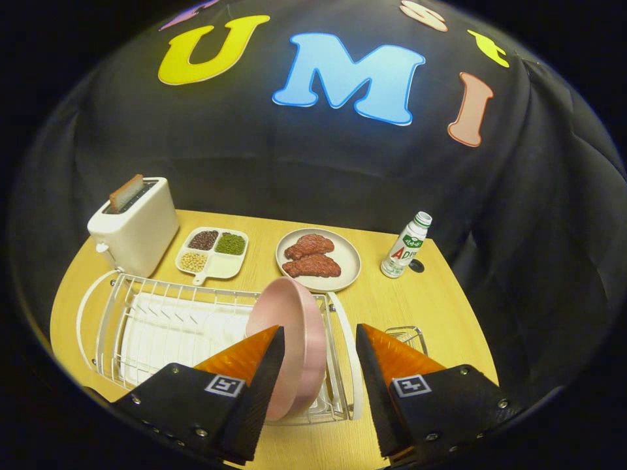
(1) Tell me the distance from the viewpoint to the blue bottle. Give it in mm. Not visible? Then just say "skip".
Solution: skip
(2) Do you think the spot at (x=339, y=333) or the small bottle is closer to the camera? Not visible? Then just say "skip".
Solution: the spot at (x=339, y=333)
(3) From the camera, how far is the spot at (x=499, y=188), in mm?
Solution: 569 mm
